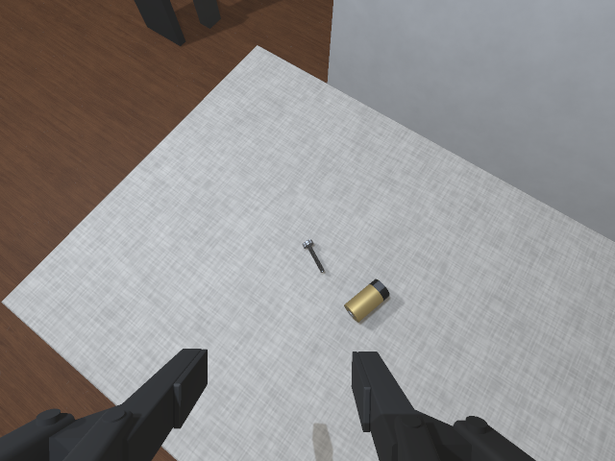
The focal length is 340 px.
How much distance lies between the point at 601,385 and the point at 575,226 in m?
0.195

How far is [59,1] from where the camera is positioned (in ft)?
4.719

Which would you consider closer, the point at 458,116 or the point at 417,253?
the point at 417,253

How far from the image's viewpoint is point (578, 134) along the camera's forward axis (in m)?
0.627

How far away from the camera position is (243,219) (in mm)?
453

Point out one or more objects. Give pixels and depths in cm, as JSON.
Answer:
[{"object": "battery", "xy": [367, 300], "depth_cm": 39.1}, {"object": "bolt", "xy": [311, 251], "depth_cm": 42.8}]

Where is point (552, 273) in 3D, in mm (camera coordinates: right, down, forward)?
(310, 54, 429)

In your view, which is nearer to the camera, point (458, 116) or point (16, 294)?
point (16, 294)

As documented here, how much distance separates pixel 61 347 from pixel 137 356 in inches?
3.60

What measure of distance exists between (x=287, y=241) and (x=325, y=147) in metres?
0.152

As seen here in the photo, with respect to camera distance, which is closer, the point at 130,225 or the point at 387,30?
the point at 130,225

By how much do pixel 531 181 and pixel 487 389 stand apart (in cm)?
58.1

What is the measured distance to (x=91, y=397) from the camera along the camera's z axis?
3.036 ft

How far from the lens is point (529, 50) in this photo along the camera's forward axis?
562mm

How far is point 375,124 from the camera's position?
505 mm

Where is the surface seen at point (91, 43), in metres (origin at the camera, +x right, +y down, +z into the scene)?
(-0.864, -0.749, 1.358)

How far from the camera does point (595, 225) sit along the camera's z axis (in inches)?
30.29

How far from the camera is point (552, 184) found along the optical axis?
75.2 cm
